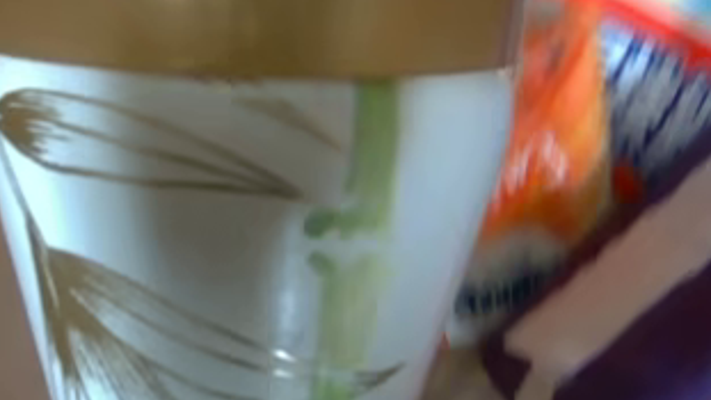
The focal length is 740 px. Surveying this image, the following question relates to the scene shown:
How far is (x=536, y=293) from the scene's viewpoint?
7.23 inches

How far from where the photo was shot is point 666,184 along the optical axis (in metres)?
0.182

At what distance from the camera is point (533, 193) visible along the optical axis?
7.28 inches

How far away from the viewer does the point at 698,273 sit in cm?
15.9

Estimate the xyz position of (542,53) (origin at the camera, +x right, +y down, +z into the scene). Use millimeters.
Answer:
(43, -34, 186)

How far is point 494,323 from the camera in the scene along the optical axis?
0.192 m

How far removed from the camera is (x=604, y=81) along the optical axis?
18.8cm

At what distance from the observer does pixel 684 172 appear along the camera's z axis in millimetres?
181

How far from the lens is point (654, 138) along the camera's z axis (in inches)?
7.47

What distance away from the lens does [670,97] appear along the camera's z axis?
7.49 inches
